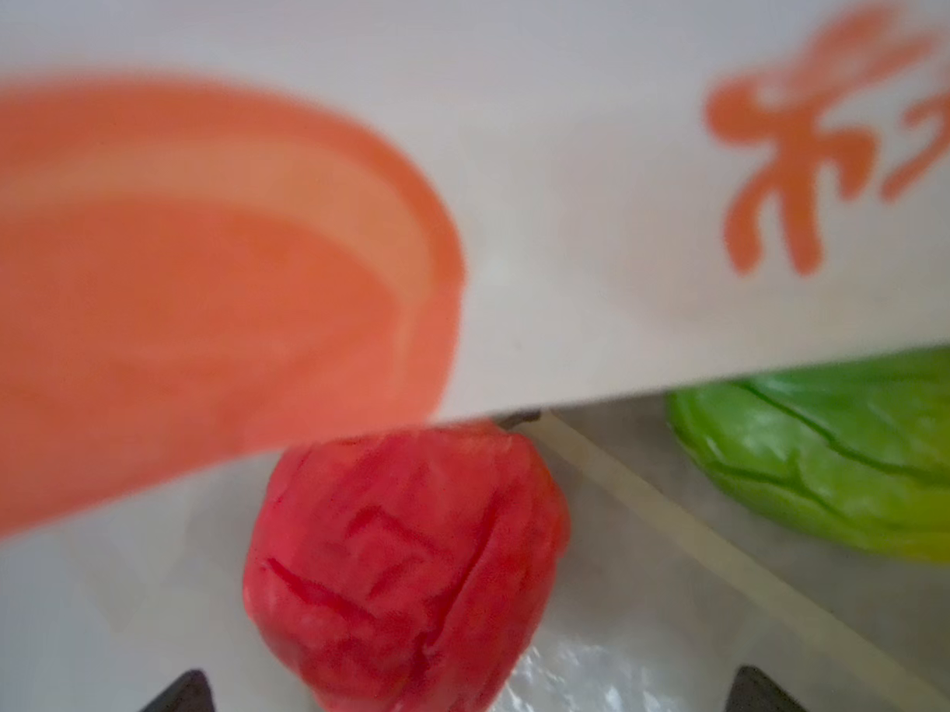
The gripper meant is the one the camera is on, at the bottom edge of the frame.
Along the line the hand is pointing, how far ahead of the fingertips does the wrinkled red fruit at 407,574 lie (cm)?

roughly 1.5cm

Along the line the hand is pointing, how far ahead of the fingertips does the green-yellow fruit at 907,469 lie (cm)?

roughly 1.6cm

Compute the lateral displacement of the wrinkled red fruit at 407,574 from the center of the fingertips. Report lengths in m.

0.011m to the left

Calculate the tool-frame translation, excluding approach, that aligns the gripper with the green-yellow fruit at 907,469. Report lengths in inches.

3.1in to the right and 1.4in up

